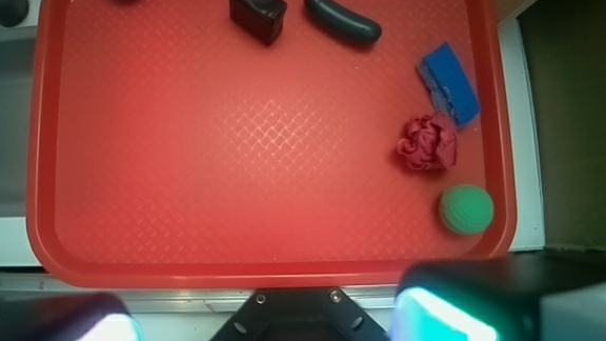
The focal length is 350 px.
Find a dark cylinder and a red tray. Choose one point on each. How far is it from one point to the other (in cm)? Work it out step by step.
Dark cylinder: at (343, 19), depth: about 29.9 cm
Red tray: at (265, 239), depth: about 29.6 cm
Gap across the image: about 20.3 cm
Depth gap = 29.9 - 29.6 = 0.3 cm
Straight-line distance = sqrt(gap across the image^2 + depth gap^2) = sqrt(20.3^2 + 0.3^2) = 20.3 cm
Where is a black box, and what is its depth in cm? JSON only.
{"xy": [257, 7], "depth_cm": 27.5}
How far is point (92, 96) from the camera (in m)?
0.304
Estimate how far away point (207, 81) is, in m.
0.308
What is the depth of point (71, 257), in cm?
29.1
